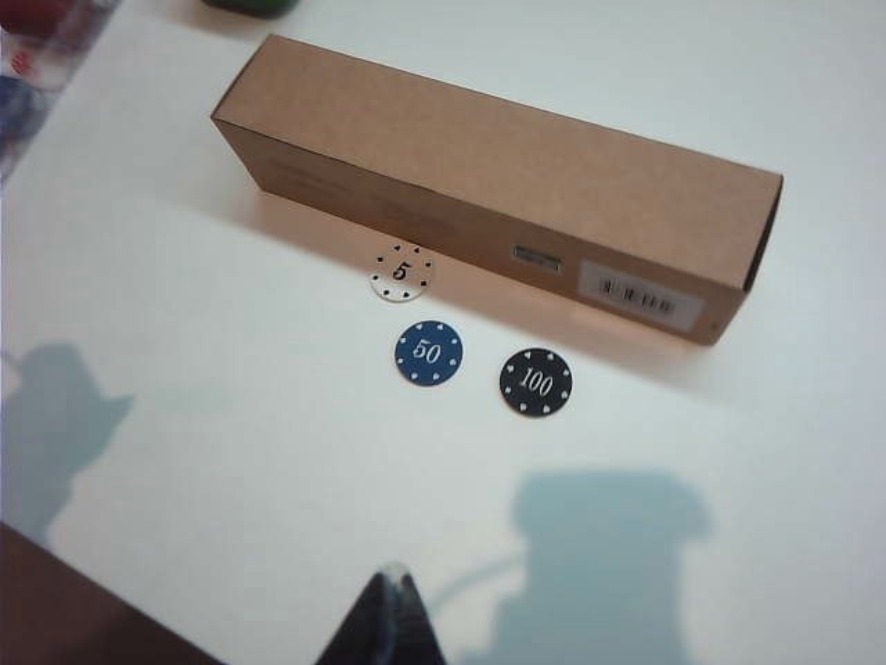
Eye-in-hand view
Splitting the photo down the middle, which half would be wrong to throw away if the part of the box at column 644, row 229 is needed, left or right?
Right
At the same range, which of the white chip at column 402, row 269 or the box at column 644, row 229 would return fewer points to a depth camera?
The white chip
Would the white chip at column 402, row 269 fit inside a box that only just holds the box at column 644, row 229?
Yes
